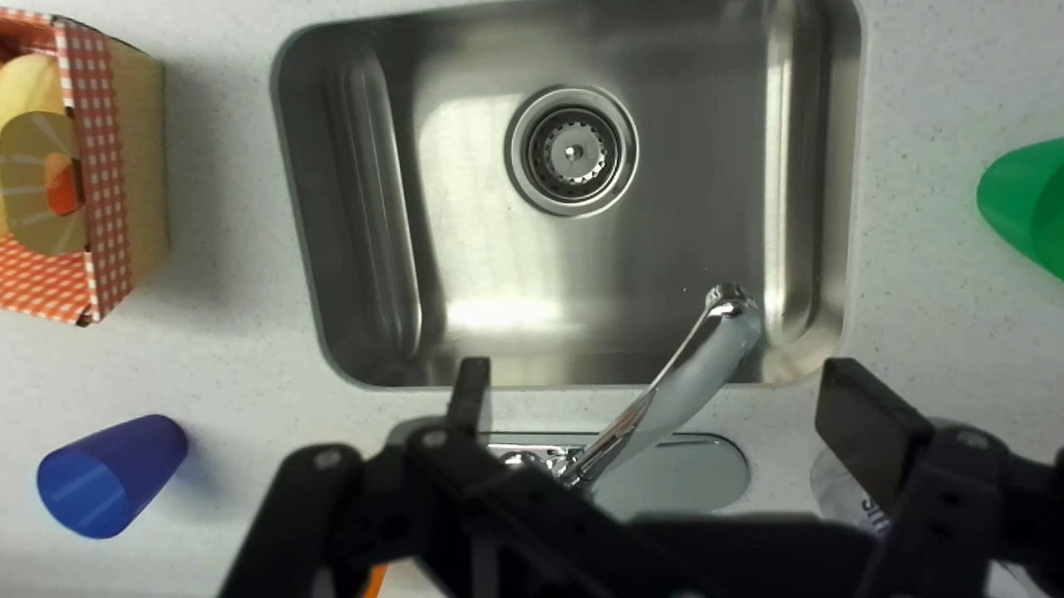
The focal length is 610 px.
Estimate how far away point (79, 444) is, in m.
0.457
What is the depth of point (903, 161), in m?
0.372
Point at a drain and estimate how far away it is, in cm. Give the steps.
Pixel: (570, 138)
Edges: (507, 151), (635, 151)
Size in the image = 635 - 507 = 128 px
Actual size ≈ 11.8 cm
Distance = focal length · actual size / size in the image = 610 · 11.8 / 128 = 56.2 cm
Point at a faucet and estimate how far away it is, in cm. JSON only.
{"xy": [718, 343], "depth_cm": 27.5}
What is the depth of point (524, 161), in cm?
57.1
